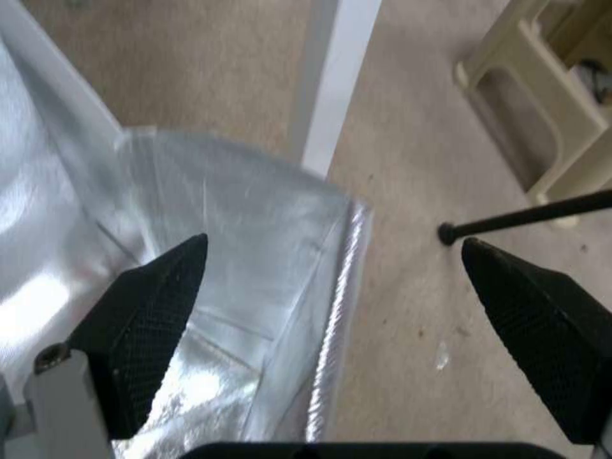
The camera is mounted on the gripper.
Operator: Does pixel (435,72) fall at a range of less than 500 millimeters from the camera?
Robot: no
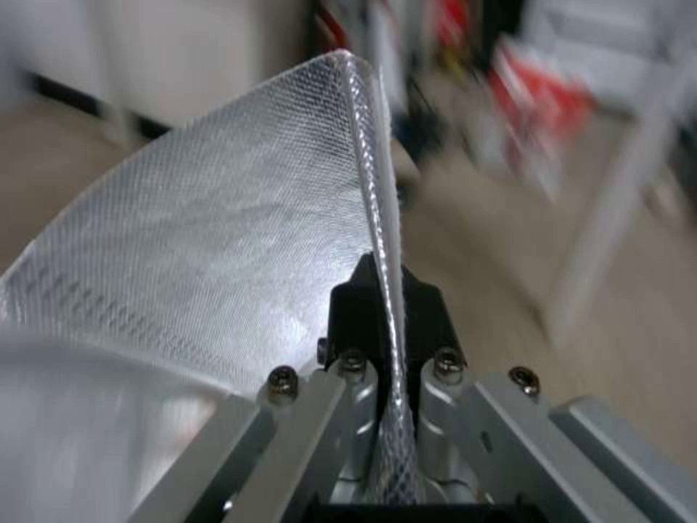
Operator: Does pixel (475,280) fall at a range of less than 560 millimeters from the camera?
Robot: no
